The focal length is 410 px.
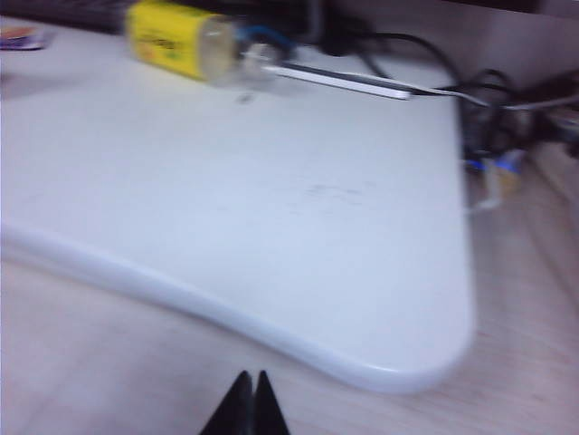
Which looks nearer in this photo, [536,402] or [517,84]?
[536,402]

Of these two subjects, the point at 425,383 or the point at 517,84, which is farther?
the point at 517,84

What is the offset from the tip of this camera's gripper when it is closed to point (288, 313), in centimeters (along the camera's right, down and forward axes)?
(0.6, 0.9, 10.2)

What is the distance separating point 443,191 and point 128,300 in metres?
0.227

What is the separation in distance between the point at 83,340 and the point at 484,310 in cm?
25.9

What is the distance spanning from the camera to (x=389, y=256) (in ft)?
0.776

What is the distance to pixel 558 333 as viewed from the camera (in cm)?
27.9

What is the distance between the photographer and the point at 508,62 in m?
0.516

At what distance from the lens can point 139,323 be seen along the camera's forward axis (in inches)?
9.92

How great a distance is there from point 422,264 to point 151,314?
168 mm

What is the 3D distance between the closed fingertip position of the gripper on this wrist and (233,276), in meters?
0.119

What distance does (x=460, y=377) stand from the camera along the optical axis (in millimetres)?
245

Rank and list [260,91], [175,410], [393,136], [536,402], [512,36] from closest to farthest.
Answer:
[175,410], [536,402], [393,136], [260,91], [512,36]

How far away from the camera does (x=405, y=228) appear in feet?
0.845

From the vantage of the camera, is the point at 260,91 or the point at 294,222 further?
the point at 260,91

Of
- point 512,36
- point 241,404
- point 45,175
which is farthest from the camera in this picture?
point 512,36

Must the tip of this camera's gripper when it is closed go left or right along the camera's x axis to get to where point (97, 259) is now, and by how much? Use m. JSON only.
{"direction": "left", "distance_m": 0.095}

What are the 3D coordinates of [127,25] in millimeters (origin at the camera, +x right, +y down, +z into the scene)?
(-194, -220, 478)

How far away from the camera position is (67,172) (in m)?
0.270

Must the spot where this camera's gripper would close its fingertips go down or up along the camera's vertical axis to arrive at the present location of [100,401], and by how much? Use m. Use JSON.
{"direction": "down", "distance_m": 0.059}

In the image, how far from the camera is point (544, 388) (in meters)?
0.245

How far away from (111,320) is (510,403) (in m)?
0.239

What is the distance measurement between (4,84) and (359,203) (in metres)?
0.330

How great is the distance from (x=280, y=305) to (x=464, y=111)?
0.330 metres

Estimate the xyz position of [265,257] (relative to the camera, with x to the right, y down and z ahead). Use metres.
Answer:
(-0.016, 0.023, 0.226)

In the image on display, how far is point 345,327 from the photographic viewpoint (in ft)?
0.637

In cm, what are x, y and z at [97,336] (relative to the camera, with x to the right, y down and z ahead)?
(-11.6, 7.0, 24.3)
